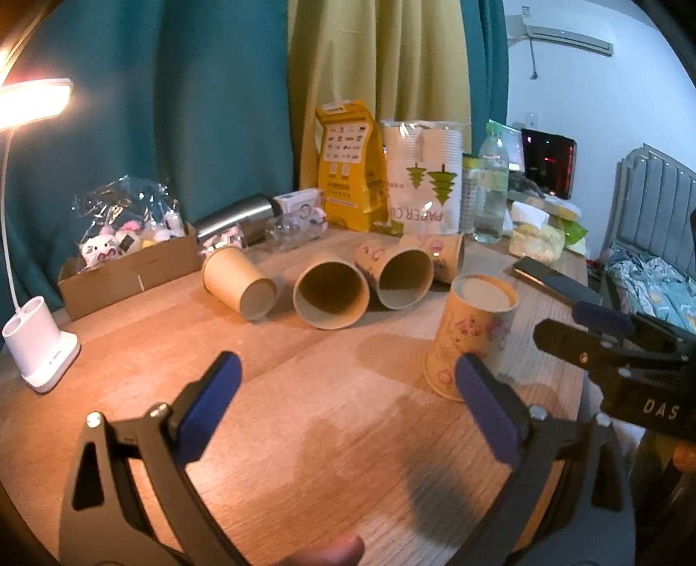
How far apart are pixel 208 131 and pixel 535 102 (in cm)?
229.8

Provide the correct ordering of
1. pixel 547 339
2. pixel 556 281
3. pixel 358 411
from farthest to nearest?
pixel 556 281 > pixel 358 411 > pixel 547 339

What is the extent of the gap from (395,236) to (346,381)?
0.36 meters

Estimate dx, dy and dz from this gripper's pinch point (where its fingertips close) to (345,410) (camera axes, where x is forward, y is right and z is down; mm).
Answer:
(56, -1, 62)

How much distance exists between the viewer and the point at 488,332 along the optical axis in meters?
0.16

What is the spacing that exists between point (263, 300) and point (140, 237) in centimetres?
25.4

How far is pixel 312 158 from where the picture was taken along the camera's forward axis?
0.54m

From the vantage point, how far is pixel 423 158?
42.3 centimetres

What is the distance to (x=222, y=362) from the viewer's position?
0.09 meters

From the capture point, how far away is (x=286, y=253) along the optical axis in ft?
1.48

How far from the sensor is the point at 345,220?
0.56 meters

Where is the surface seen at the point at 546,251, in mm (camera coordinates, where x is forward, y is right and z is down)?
(369, 348, -54)

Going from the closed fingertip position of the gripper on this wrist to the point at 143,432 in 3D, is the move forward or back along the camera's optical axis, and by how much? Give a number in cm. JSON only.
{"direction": "back", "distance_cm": 7.9}

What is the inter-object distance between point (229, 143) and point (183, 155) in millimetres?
89

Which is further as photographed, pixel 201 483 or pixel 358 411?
pixel 358 411

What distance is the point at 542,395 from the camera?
0.17 meters

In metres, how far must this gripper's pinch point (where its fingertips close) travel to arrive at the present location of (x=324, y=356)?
0.11

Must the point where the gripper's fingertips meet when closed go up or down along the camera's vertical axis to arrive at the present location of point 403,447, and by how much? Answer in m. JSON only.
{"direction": "down", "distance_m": 0.079}

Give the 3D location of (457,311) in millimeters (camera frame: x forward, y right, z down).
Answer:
(170, 75, 20)

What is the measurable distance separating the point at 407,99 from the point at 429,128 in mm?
348

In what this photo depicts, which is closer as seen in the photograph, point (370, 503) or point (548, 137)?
point (370, 503)

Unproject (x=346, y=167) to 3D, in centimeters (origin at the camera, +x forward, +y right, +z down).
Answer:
(49.4, 0.0, -22.6)

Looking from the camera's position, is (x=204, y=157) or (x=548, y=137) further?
(x=548, y=137)

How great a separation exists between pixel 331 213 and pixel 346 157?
0.13 m

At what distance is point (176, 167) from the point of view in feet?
1.24

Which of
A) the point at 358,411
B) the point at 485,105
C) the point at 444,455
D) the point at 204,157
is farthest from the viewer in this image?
the point at 485,105

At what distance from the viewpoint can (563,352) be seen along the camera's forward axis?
0.351 ft
